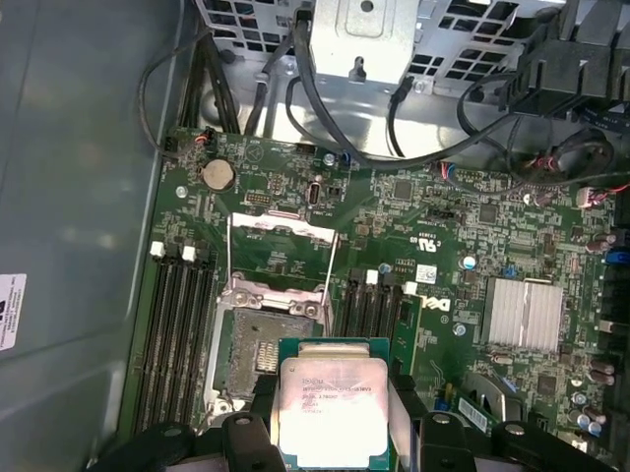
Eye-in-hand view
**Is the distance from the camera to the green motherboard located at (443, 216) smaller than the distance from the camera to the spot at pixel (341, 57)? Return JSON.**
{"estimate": false}

